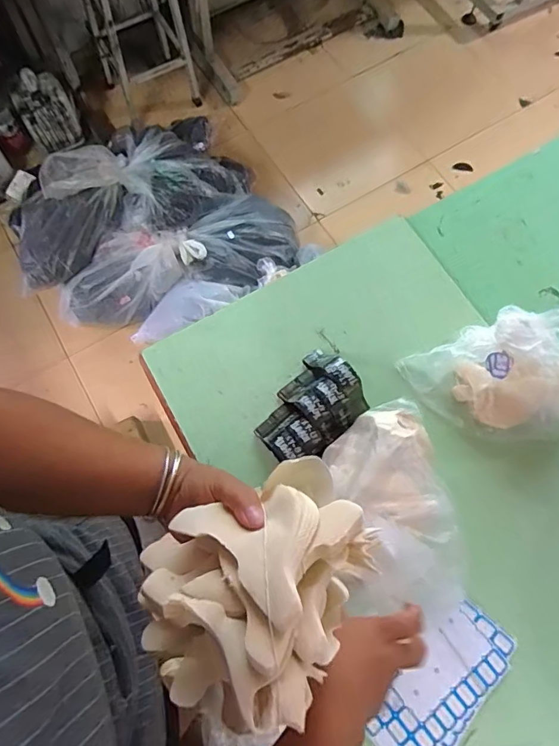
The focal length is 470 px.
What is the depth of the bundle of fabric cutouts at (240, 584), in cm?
34.6
